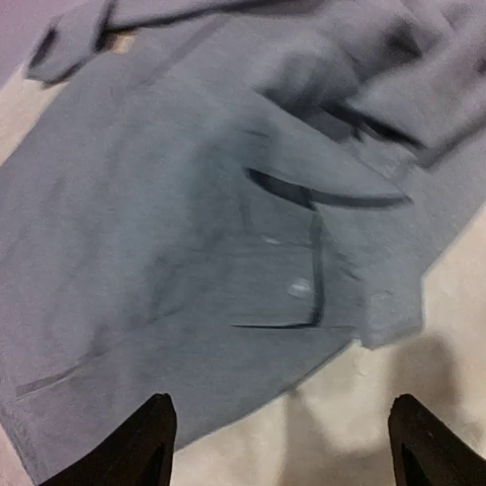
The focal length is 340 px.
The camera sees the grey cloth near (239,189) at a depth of 22.6 centimeters.
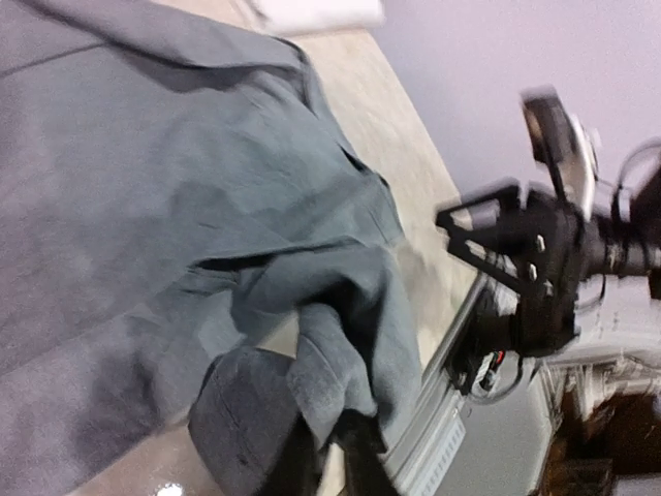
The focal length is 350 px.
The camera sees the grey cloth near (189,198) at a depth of 24.0 centimeters.
